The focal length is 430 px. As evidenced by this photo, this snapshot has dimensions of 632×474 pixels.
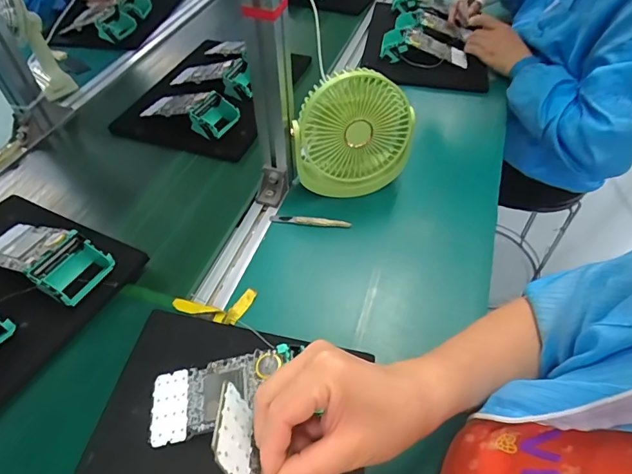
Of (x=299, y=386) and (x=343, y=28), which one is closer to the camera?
(x=299, y=386)

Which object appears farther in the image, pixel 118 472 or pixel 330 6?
pixel 330 6

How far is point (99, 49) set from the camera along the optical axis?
0.951 meters

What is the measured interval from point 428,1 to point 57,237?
0.916 m

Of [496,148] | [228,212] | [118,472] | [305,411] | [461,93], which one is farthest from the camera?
[496,148]

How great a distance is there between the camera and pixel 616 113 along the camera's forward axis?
674 millimetres

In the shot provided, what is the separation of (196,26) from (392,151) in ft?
2.804

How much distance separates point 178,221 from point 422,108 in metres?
0.558

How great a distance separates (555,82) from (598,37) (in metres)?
0.091

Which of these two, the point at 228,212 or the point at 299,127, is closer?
the point at 299,127

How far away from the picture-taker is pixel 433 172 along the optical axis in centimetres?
110.7

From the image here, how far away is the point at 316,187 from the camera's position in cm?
62.5

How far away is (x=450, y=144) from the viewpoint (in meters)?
1.003

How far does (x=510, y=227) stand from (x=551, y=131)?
0.854 m

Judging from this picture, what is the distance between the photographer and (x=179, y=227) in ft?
2.145

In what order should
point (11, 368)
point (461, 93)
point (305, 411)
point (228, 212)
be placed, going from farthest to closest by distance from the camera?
point (461, 93) → point (228, 212) → point (11, 368) → point (305, 411)

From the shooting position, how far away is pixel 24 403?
1.484 ft

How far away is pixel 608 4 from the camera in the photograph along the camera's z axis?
0.671 m

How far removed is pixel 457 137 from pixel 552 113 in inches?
9.76

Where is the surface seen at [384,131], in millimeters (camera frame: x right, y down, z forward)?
(96, -148, 601)

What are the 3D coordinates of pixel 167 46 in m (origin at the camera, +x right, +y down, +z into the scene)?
(-0.432, -0.553, 1.246)

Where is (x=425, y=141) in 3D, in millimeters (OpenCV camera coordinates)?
(259, -226, 1013)

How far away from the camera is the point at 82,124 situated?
0.790 metres
